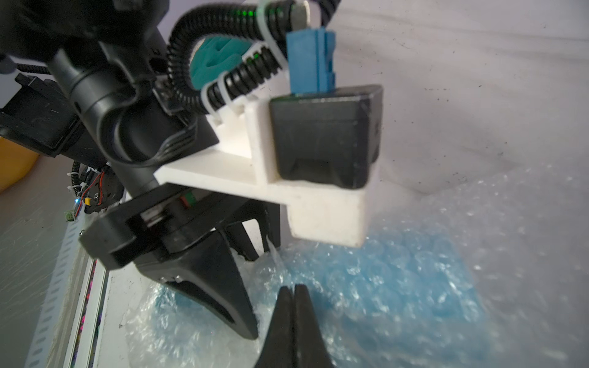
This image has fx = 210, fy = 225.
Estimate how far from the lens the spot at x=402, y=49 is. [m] 0.245 m or so.
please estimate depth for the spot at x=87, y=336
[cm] 23.8 cm.
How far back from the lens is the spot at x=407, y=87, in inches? Roughly 8.7 in from the viewpoint.
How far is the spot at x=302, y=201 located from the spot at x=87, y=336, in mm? approx 334 mm
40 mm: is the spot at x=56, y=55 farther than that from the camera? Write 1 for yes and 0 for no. 1
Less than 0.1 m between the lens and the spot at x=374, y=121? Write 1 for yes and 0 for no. 1
